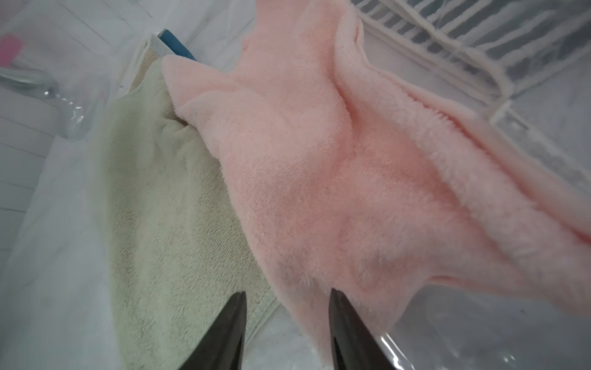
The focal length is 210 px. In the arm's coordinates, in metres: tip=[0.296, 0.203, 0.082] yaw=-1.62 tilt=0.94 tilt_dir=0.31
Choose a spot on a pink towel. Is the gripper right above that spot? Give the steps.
Pink towel: at (303, 161)
Spot straight below the gripper: (312, 297)
Error right in the picture ~ 0.000 m
Error up in the picture ~ 0.078 m
Picture right, in the arm's axes = (cos(yaw), sin(yaw)) = (cos(-1.62), sin(-1.62)) = (-0.049, -0.999)
Picture up, in the arm's axes = (-sin(yaw), cos(yaw)) = (0.999, -0.049)
Move = error right * picture right + error up * picture up = 0.000 * (-0.049, -0.999) + 0.078 * (0.999, -0.049) = (0.078, -0.004) m
New position = tip + move = (0.296, 0.203) + (0.078, -0.004) = (0.374, 0.199) m
Length of the move = sqrt(0.078**2 + (-0.004)**2) = 0.078 m
Lined up (within 0.02 m)? 0.078 >= 0.02, so no
